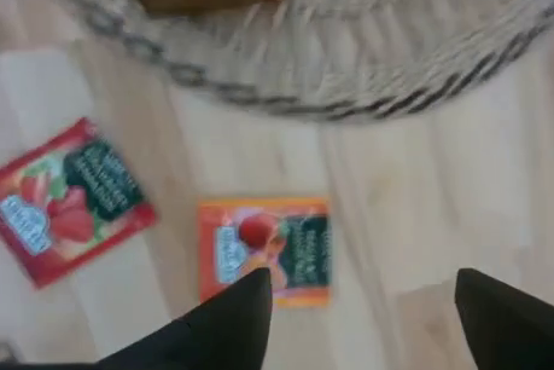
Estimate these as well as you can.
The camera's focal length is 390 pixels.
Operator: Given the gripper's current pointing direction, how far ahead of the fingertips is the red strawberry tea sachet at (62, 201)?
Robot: 104 millimetres
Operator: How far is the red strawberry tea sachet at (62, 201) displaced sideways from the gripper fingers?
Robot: left by 154 millimetres
